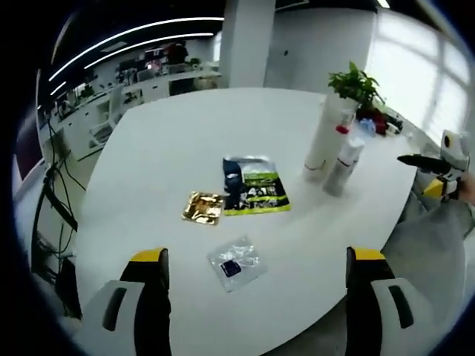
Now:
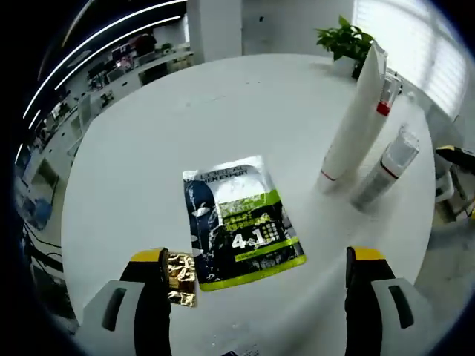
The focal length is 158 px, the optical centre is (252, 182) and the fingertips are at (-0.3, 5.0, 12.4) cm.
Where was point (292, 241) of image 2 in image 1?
[283, 197]
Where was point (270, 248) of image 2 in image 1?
[270, 198]
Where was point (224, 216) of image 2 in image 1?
[245, 179]
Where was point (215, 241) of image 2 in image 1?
[238, 190]
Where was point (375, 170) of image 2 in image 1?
[335, 165]
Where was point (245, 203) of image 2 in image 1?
[258, 175]
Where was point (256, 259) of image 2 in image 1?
[261, 202]
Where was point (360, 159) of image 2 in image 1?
[330, 163]
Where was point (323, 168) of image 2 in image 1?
[305, 163]
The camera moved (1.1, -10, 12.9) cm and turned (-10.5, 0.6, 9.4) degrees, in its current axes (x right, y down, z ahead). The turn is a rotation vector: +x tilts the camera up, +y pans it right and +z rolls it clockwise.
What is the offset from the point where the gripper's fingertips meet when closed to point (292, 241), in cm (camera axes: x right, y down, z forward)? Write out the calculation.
Match in image 1: (283, 197)
Lens distortion: small
Without the rotation = (283, 197) rotated by (10.5, -0.6, -9.4) degrees = (281, 163)
Disparity in y = 163 - 241 = -78 px
Pixels from centre = 163 - 182 = -19 px
Depth = (focal length × move down - pixels from centre × move ahead) / disparity = (158 × (-10) - (-19) × 12.9) / (-78) = (-1580 - (-245.1)) / (-78) = -1334.9 / (-78) = 17.1 cm
Right of the camera ≈ 4.7 cm
Down from the camera ≈ 6.9 cm
Offset = (right, down, depth) - fingertips = (4.7, 6.9, 17.1) - (-0.3, 5.0, 12.4) = (5.0, 1.9, 4.7) cm
Between the fingers? no
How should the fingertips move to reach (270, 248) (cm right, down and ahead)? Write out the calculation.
Match in image 1: (270, 198)
Lens distortion: small
Without the rotation = (270, 198) rotated by (10.5, -0.6, -9.4) degrees = (268, 166)
Disparity in y = 166 - 248 = -82 px
Pixels from centre = 166 - 182 = -16 px
Depth = (focal length × move down - pixels from centre × move ahead) / disparity = (158 × (-10) - (-16) × 12.9) / (-82) = (-1580 - (-206.4)) / (-82) = -1373.6 / (-82) = 16.8 cm
Right of the camera ≈ 2.0 cm
Down from the camera ≈ 7.5 cm
Offset = (right, down, depth) - fingertips = (2.0, 7.5, 16.8) - (-0.3, 5.0, 12.4) = (2.3, 2.5, 4.4) cm
Between the fingers? no
